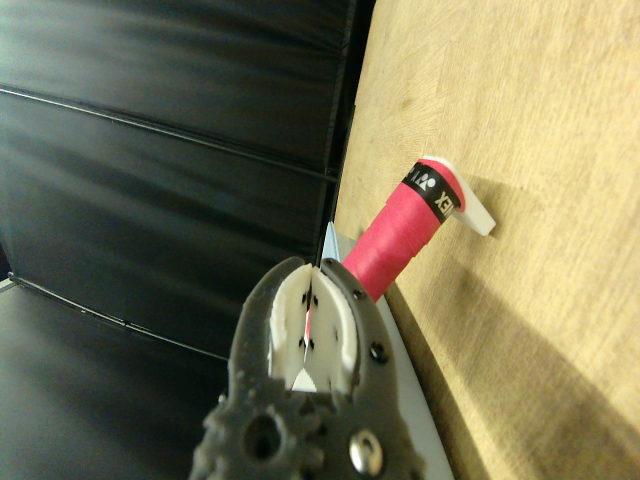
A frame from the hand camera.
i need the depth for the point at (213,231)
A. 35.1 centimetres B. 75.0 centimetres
B. 75.0 centimetres
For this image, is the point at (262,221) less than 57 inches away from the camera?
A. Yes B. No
A. Yes
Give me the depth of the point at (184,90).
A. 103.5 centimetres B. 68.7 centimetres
B. 68.7 centimetres
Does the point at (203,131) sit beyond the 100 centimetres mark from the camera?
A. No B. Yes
A. No
